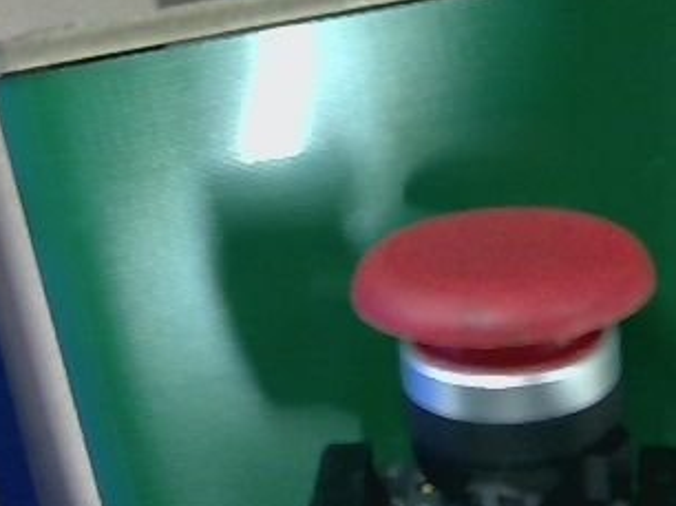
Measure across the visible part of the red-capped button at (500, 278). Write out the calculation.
Physical size: about 4.3 cm
Edge pixels: (353, 284), (654, 272)
Apparent size = sqrt((654 - 353)^2 + (284 - 272)^2) = 301 px
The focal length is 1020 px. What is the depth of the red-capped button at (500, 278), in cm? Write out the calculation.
Depth = focal length * physical size / apparent size = 1020 * 4.3 / 301 = 14.6 cm
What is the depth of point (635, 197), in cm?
16.3
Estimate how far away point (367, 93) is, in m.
0.16
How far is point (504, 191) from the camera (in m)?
0.16
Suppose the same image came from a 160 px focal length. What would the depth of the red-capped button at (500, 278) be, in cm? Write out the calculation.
Depth = focal length * physical size / apparent size = 160 * 4.3 / 301 = 2.3 cm
